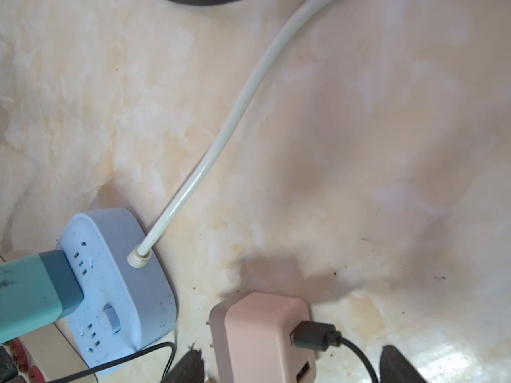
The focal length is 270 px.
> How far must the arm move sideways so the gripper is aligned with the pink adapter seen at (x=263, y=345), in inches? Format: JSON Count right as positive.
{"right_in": -0.5}
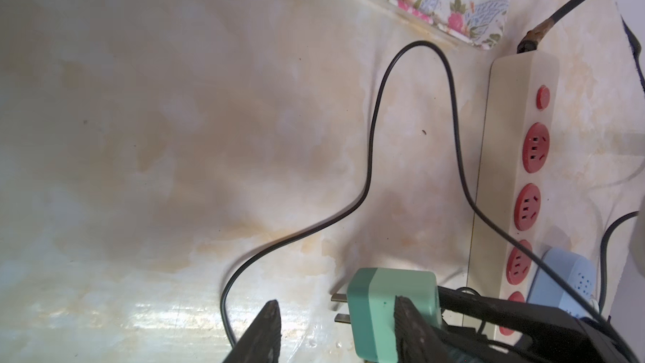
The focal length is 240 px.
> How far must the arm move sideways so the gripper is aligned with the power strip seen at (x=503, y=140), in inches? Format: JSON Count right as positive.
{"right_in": 5.2}
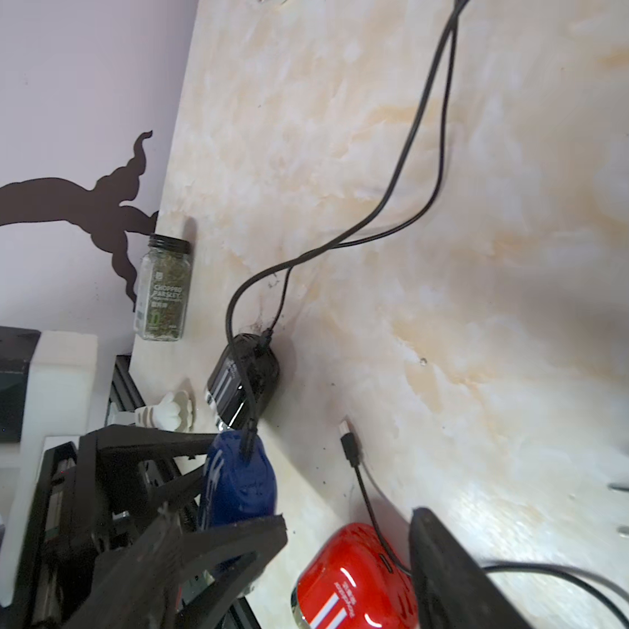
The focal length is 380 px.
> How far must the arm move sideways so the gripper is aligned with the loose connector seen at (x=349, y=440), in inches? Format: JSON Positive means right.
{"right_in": 1.2}
